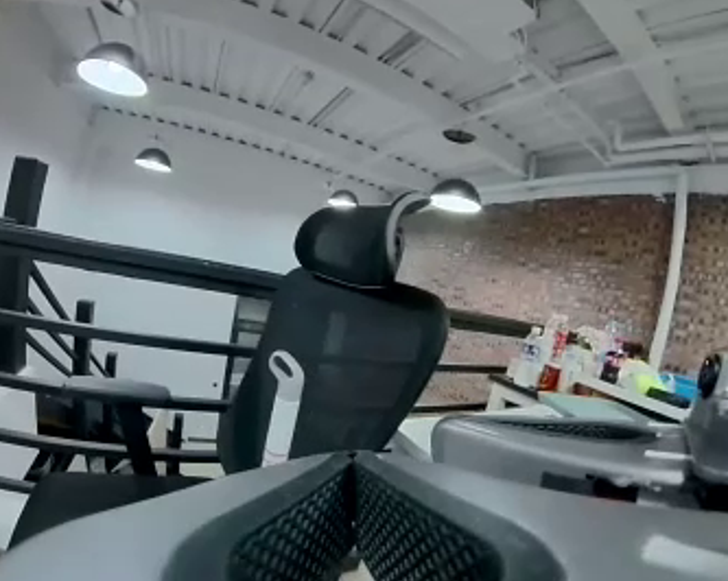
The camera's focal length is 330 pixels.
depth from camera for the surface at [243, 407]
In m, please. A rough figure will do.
approx. 0.64 meters
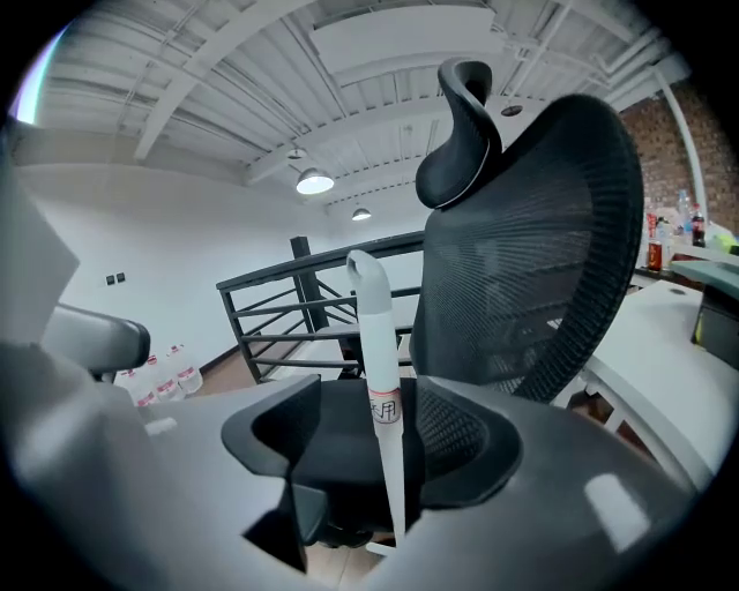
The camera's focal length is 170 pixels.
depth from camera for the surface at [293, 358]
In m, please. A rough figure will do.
approx. 1.47 meters
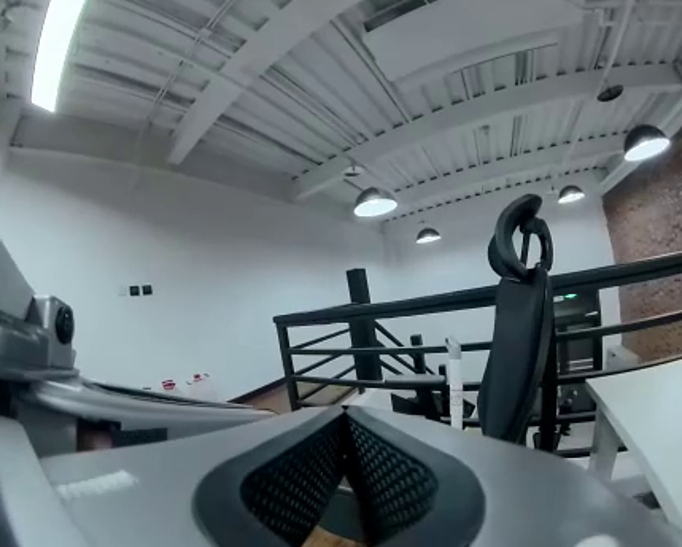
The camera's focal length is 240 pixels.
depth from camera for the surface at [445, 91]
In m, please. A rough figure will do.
approx. 2.20 meters
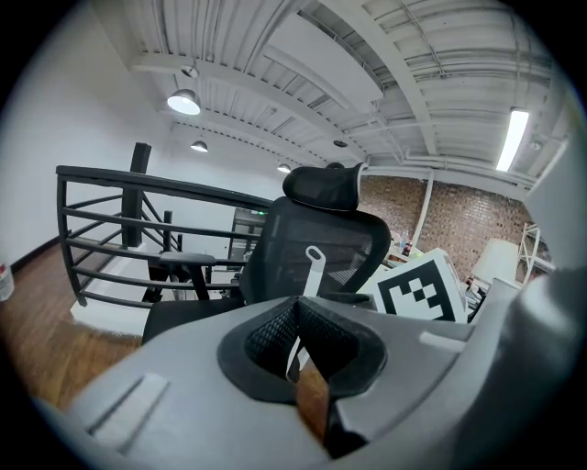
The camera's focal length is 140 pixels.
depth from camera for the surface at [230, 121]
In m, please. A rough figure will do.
approx. 3.13 meters
